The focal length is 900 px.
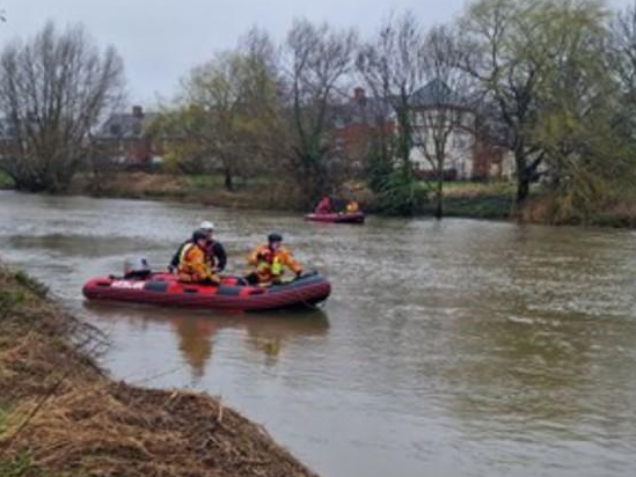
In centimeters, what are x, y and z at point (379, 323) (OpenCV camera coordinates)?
(88, 123, 1315)

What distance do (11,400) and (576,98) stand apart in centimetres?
3076

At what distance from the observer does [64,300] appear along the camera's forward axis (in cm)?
1431

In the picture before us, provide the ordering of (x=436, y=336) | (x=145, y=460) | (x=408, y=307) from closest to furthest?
(x=145, y=460) → (x=436, y=336) → (x=408, y=307)

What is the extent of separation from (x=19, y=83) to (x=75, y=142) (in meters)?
5.38

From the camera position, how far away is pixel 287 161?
137 feet

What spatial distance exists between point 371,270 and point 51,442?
48.0ft

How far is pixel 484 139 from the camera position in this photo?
124 feet

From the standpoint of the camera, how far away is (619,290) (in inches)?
658

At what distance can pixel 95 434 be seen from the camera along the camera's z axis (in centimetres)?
502

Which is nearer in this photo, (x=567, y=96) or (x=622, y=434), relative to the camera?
(x=622, y=434)

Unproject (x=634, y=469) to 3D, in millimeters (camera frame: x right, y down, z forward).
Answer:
(2465, 1809, 7247)

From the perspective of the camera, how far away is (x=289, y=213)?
3954 cm

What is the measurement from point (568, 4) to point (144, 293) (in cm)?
2630

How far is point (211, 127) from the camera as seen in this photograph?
47.2m

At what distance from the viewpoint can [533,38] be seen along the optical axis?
3553 centimetres

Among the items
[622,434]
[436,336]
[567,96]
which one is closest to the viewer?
[622,434]

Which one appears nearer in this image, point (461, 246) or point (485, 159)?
point (461, 246)

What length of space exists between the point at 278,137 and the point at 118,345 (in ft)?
105

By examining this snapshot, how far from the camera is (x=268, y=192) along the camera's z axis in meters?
41.8

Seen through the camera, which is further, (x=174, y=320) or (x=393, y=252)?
(x=393, y=252)

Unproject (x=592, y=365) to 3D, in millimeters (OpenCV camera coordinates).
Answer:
(3196, 1484, 10803)

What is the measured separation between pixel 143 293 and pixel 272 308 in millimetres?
2026
